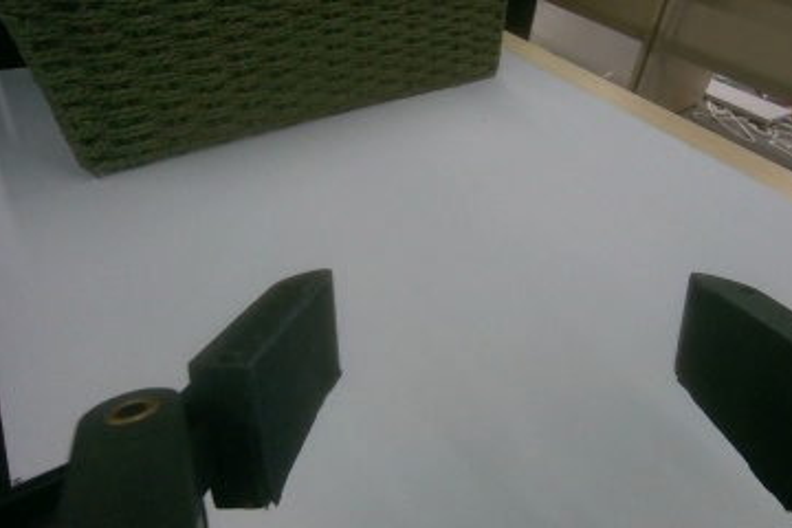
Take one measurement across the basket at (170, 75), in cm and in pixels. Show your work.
Physical span ≈ 30.0 cm
Opposite edges: (40, 86), (445, 86)
Span in pixels = 445 - 40 = 405 px
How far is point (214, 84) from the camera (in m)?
0.331
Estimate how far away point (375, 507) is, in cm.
18.7
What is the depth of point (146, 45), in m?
0.294
